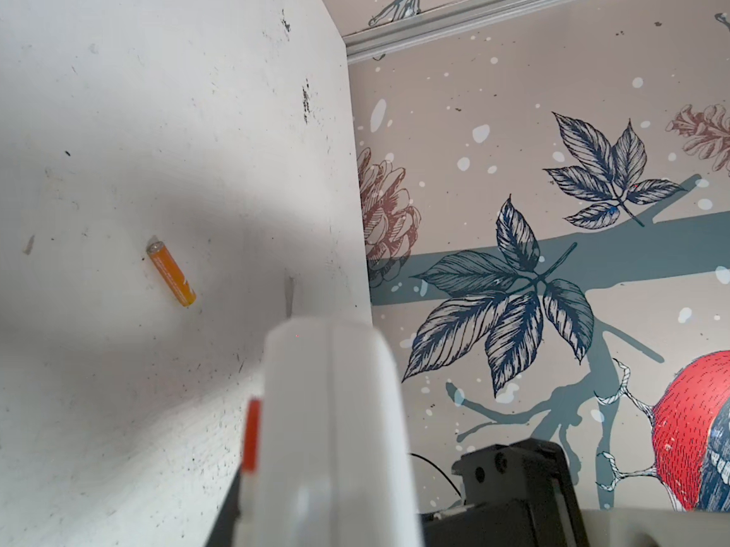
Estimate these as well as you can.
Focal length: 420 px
**Question:** Verify: pixel x=43, y=279 has smaller depth from the camera than pixel x=642, y=390. Return JSON.
**Answer:** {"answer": true}

**Question:** Estimate the distance between the camera and pixel x=524, y=53. Use m. Return JSON.
**Answer:** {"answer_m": 0.812}

**Question:** Tell me the distance from the viewpoint to pixel x=658, y=182. Use m. Return JSON.
**Answer:** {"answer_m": 0.762}

**Question:** Which is closer: pixel x=516, y=17, pixel x=84, y=194? Return JSON.
**Answer:** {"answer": "pixel x=84, y=194"}

**Question:** Depth reading at pixel x=454, y=380? Use m. Return JSON.
**Answer:** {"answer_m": 0.843}

**Question:** How much distance lies between pixel x=43, y=279 and pixel x=658, y=182, point to point? Use m. Return JSON.
**Answer:** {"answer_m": 0.861}

**Question:** Using depth, how far is pixel x=524, y=53 from pixel x=84, y=194? Use m. Return JSON.
**Answer:** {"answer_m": 0.830}

